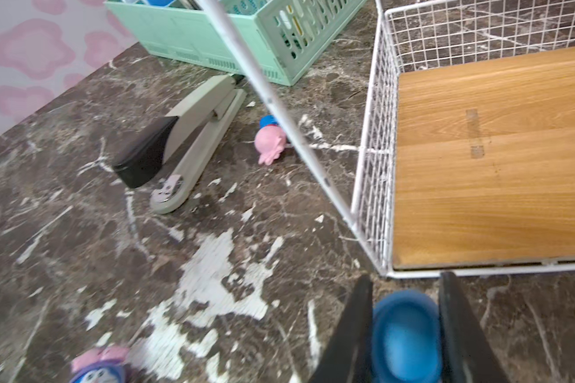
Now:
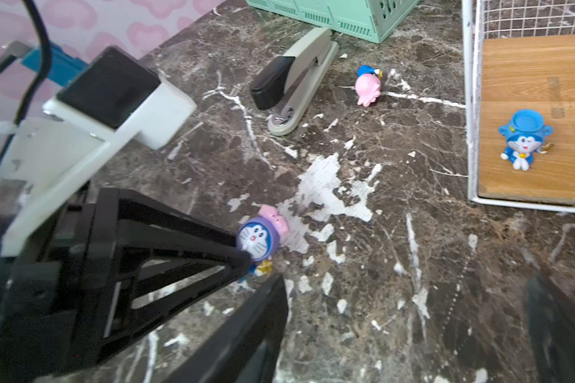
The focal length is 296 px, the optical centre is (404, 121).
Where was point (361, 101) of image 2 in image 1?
[263, 159]
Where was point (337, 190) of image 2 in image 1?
[228, 279]
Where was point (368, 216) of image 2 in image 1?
[262, 311]
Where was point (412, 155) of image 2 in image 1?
[319, 221]
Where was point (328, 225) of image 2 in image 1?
[211, 332]
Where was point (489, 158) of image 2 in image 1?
[404, 217]
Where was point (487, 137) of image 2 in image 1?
[402, 191]
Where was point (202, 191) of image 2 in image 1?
[54, 305]
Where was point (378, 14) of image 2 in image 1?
[285, 54]
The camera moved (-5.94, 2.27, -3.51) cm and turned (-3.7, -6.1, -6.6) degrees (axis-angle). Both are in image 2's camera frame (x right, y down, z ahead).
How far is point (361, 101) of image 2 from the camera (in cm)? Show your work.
In image 1: (263, 159)
Lens distortion: small
With the camera's turn undone = (263, 159) rotated by (3.7, 6.1, 6.6) degrees = (298, 125)
Disparity in x = 298 - 361 = -63 px
Pixels from centre = 298 - 404 = -106 px
Depth = (focal length · move right - pixels from centre · move ahead) / disparity = (296 · (-5.94) - (-106) · (-3.51)) / (-63) = (-1758.24 - 372.06) / (-63) = -2130.3 / (-63) = 33.8 cm
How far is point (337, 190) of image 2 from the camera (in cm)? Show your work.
In image 1: (228, 279)
Lens distortion: small, but non-square pixels can throw off triangulation
Depth ≈ 28.7 cm
